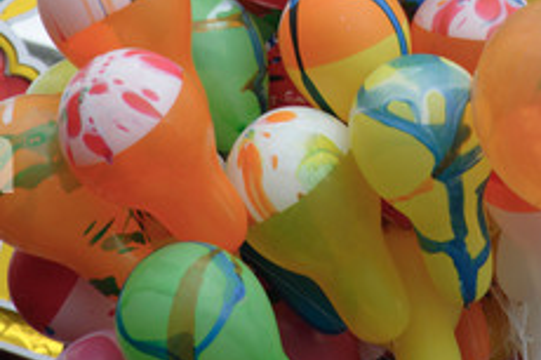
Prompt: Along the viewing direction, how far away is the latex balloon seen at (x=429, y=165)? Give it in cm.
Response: ~265.0cm

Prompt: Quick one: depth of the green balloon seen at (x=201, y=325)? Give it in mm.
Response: ~2512mm

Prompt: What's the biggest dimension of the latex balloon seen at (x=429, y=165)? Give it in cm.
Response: ~32.1cm

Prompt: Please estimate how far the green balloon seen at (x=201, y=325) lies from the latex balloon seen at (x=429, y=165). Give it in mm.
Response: ~357mm

